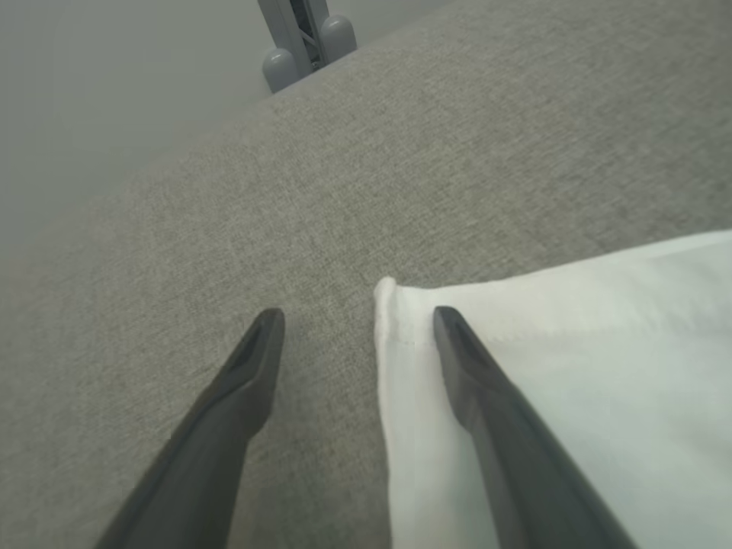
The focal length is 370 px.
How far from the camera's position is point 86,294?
0.129 meters

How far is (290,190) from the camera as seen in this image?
13.3cm

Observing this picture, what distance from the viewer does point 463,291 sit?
0.101 m

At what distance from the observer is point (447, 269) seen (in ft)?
0.344

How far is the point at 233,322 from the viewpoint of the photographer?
0.110 metres

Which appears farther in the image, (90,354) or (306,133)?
(306,133)

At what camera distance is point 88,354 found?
0.115 metres

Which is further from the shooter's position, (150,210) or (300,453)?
(150,210)

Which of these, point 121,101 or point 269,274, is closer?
point 269,274

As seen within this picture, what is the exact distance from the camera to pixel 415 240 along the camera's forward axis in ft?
0.366

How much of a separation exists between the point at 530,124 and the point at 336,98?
77 millimetres

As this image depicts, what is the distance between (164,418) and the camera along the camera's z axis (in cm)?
9.8

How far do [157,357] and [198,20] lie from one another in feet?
1.203

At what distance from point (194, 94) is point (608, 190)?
0.415 meters

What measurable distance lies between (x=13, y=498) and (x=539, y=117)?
0.198 m

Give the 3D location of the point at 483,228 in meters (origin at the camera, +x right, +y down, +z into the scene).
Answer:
(0.034, -0.013, 0.109)

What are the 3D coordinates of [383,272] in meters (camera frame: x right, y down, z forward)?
(0.005, 0.000, 0.108)
